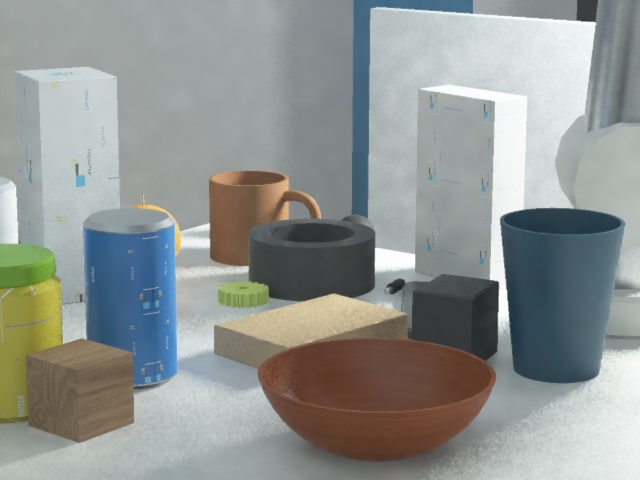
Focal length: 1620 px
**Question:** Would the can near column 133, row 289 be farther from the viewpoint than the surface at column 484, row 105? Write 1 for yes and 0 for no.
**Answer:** 0

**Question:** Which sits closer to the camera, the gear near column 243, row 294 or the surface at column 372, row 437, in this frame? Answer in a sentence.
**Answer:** In the depth comparison of the gear near column 243, row 294 and the surface at column 372, row 437, the closer one is the surface at column 372, row 437.

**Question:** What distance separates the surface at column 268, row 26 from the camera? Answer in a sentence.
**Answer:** Measured from the camera, the surface at column 268, row 26 is 3.99 m away.

